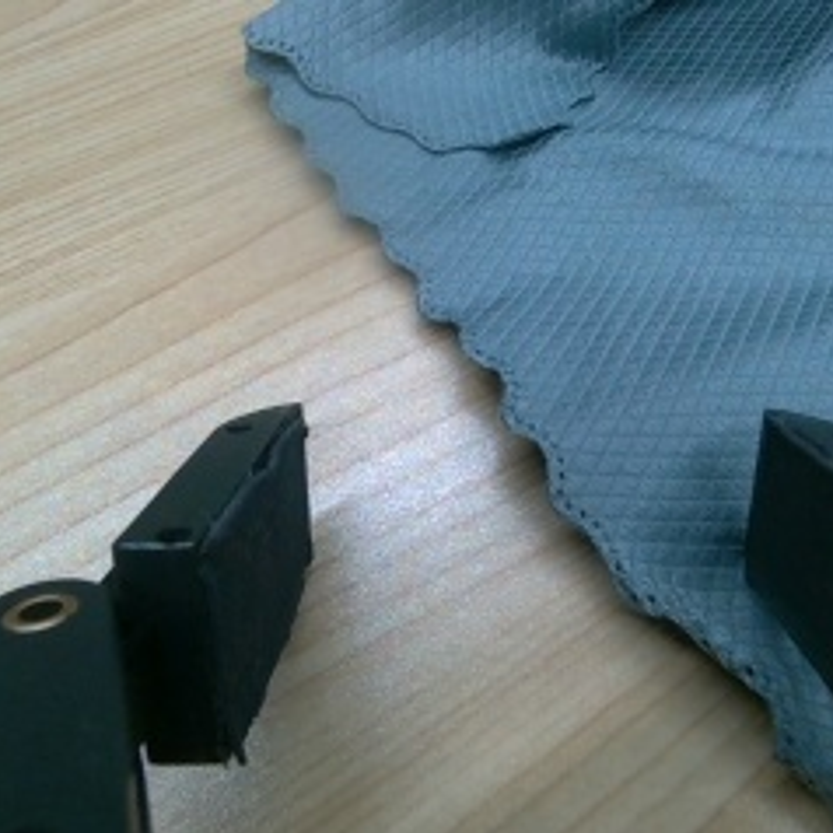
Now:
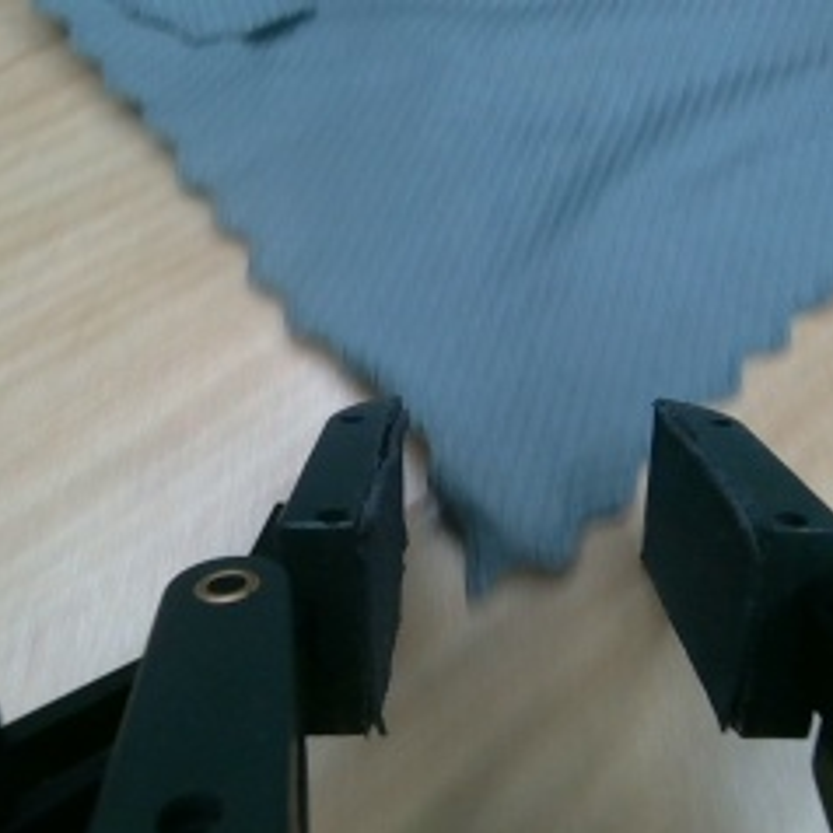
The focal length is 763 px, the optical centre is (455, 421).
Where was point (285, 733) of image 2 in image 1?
on the gripper
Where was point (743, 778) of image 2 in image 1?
out of view
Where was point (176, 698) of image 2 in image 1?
on the gripper
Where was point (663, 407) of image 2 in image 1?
on the gripper
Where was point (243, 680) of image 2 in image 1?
on the gripper
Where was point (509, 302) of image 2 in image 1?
out of view
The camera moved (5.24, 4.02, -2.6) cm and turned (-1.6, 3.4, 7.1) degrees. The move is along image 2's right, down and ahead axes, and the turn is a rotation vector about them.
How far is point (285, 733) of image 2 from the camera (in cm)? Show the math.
Match in image 1: it moves with the camera, so can't triangulate
Depth ≈ 5.2 cm
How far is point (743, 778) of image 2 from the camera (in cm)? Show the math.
Match in image 1: out of view, so can't triangulate
Depth ≈ 9.6 cm
